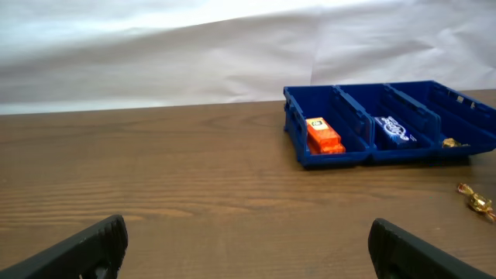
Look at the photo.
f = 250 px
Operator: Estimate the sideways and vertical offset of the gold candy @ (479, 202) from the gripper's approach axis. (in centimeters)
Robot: You'd move 28.1 cm right and 13.3 cm down.
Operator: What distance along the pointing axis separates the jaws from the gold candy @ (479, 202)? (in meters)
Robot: It's 0.189 m.
